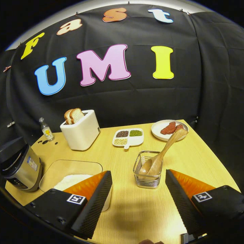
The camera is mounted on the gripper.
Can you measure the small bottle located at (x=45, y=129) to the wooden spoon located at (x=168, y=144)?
73.6 centimetres
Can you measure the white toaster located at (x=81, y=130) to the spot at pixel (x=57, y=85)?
49.4 centimetres
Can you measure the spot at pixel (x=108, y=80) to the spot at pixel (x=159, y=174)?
67.1 centimetres
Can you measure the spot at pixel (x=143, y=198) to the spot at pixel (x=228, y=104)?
84.2 centimetres
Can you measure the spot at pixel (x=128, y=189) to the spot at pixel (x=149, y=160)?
12.7 centimetres
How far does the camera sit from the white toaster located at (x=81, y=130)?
48.9 centimetres
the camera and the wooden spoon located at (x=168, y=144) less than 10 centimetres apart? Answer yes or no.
No
